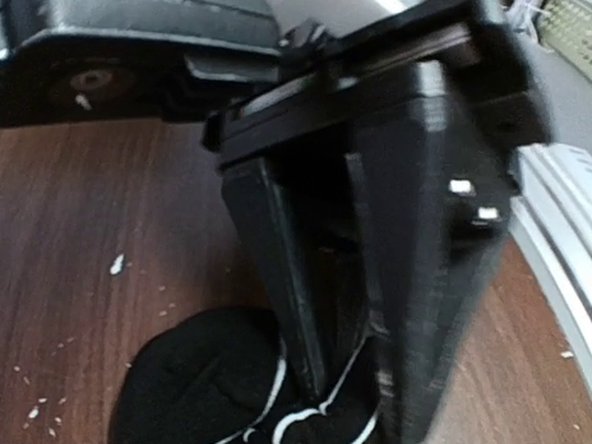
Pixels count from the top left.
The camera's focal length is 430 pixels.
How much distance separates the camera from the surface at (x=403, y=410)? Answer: 89 millimeters
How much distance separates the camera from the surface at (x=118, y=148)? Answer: 193 millimeters
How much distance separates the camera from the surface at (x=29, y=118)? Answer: 64 millimeters
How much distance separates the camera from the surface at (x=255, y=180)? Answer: 112 millimeters
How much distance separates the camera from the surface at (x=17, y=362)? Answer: 111 millimeters
